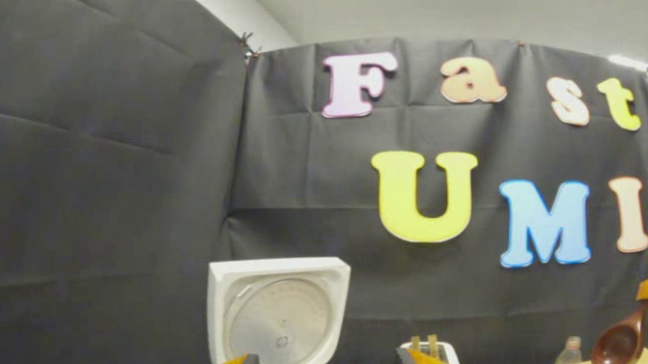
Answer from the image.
**Question:** Checking: how far is point [283, 41] from my camera right now in inches? A rough figure will do.
**Answer:** About 112 inches

**Question:** Along the viewing direction, how far away is point [220, 351] in inches? A rough figure will do.
**Answer:** About 15 inches

**Question:** distance from camera to point [365, 268] in inches? A rough figure will do.
**Answer:** About 36 inches

**Question:** Of point [314, 249] and point [232, 160], which has the smaller depth?
**Answer:** Point [314, 249]

**Question:** Compared with point [336, 361], is point [425, 9] farther from the camera? Yes or no?
**Answer:** Yes

